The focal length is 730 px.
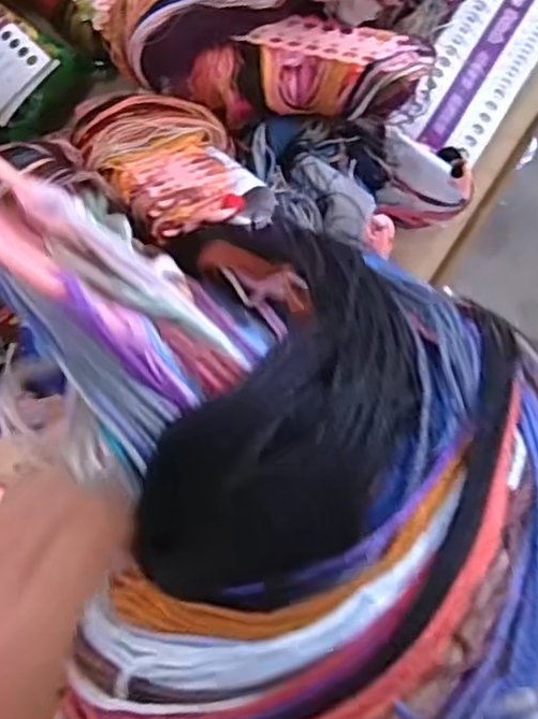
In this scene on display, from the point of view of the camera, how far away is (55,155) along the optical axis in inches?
22.53

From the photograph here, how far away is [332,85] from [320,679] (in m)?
0.522

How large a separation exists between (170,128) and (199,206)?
11.5 cm

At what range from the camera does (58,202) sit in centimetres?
14.0

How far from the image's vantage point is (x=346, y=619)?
124 mm

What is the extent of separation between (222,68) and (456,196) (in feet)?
0.750

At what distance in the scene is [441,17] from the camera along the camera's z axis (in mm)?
659

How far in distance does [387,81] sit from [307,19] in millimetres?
107

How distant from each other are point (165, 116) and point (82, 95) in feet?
0.615

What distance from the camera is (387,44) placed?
0.577m

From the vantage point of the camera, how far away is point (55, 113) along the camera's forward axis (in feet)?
2.245

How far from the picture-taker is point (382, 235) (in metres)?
0.584

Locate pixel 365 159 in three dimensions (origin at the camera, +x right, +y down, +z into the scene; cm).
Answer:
(8.6, -17.9, 64.9)

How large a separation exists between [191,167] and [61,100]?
24.3 cm

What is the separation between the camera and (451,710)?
0.126 m

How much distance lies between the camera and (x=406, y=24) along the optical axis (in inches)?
25.66

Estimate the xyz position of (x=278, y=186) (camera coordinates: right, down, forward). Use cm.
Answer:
(0.8, -14.1, 58.5)

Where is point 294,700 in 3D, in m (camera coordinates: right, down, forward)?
(0.002, 0.047, 0.120)
